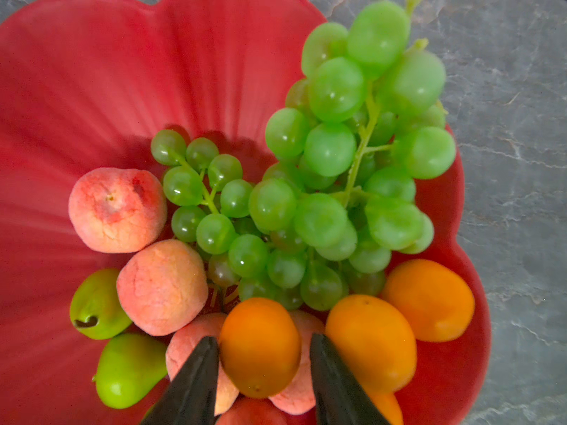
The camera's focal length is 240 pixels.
The distance from the gripper fingertips to the red scalloped fruit bowl at x=77, y=92 is what, in mm?
136 millimeters.
